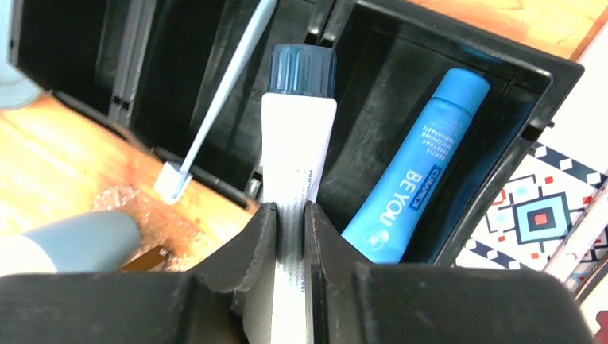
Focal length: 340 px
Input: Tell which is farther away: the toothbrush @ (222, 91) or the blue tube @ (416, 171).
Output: the toothbrush
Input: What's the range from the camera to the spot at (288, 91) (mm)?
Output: 128 mm
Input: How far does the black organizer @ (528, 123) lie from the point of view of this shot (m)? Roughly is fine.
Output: 0.17 m
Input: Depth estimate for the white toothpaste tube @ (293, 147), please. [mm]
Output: 129 mm
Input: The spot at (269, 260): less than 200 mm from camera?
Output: yep
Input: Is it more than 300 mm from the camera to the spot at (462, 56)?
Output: nope
